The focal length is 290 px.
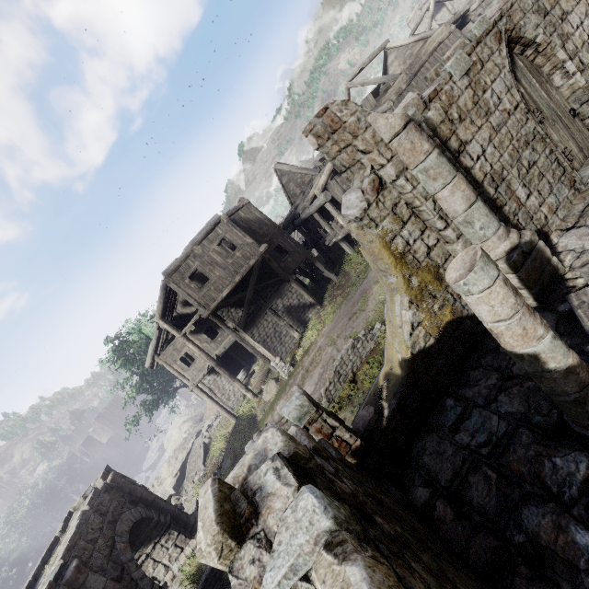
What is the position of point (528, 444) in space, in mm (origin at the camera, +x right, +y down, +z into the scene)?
(3697, 2361, 4648)

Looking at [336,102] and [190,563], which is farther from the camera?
[190,563]

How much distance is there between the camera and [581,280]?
19.3ft

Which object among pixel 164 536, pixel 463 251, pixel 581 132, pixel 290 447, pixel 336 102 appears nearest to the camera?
pixel 290 447

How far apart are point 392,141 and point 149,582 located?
1570 centimetres

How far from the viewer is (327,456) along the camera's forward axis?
3.63 metres

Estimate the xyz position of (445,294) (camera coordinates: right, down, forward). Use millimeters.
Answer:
(3231, 10, 6285)

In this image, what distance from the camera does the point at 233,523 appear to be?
75.8 inches

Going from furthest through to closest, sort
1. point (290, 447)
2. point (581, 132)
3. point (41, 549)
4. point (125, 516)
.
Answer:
point (41, 549) → point (125, 516) → point (581, 132) → point (290, 447)

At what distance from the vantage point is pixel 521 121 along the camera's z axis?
6.95 metres

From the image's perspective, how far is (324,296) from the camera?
67.6 ft

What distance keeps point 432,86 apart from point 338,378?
9550mm

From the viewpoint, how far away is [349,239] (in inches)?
945

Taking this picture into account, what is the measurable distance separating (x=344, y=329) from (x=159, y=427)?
265 feet

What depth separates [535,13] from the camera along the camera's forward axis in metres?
7.14

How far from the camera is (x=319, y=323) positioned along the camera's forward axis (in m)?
17.9

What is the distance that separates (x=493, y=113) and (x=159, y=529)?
788 inches

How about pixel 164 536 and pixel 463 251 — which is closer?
pixel 463 251

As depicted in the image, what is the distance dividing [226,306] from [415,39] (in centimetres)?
2444

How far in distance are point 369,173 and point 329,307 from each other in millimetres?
13238

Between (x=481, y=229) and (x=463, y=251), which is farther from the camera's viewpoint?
(x=481, y=229)

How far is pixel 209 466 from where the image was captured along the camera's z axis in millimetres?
20703

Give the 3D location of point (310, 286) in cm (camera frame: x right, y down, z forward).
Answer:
(155, -75, 2841)
